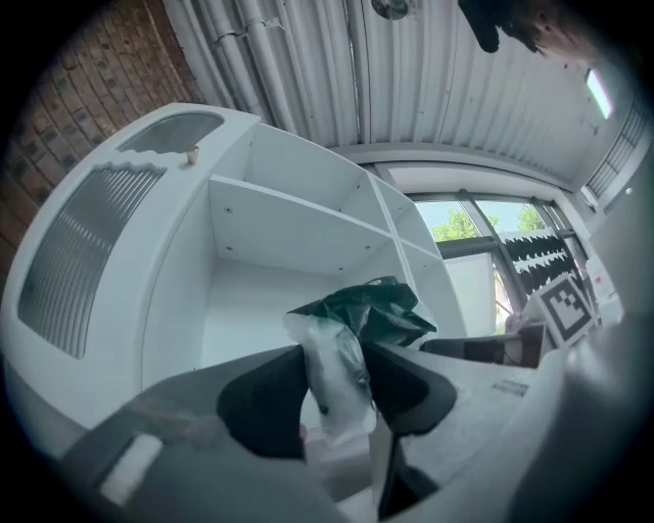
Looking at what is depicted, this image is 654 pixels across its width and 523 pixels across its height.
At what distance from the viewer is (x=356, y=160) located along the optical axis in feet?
3.787

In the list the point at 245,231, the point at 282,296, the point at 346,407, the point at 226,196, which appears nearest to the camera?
the point at 346,407

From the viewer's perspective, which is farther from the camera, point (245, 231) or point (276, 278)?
point (276, 278)

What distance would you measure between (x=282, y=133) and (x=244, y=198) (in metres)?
0.308

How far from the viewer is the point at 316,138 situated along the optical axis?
112.5cm

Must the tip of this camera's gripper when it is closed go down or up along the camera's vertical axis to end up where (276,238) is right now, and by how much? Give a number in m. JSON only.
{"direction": "up", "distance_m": 0.107}

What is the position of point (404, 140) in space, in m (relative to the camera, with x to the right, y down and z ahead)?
(0.698, -1.165, 1.141)

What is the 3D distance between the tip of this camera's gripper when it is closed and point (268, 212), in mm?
231

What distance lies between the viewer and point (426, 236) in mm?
542

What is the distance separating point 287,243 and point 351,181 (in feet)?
1.179

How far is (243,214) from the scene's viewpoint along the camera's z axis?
244 millimetres

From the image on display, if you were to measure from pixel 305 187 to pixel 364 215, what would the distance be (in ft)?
0.800

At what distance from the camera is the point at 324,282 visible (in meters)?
0.478

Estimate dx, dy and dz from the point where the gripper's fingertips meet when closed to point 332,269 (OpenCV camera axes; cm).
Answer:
(0.0, -3.7, 35.3)

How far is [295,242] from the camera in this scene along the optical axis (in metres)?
0.332

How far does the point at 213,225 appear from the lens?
25.3cm

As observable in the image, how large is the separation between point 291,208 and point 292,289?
238 millimetres

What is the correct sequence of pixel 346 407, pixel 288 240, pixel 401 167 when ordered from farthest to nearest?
pixel 401 167 → pixel 288 240 → pixel 346 407

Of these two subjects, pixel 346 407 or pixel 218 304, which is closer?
pixel 346 407

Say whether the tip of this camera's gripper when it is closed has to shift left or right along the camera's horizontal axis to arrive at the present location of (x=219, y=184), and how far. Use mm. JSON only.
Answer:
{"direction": "left", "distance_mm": 172}

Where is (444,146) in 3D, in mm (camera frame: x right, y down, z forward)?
(1092, -1128, 1062)

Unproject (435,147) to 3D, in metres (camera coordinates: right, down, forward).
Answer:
(0.979, -1.079, 1.059)

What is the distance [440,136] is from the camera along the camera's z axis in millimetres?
1032

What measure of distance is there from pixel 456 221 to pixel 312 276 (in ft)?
5.164

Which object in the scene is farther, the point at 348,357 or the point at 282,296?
the point at 282,296

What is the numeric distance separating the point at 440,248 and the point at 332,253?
1.049m

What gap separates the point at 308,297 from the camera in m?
0.429
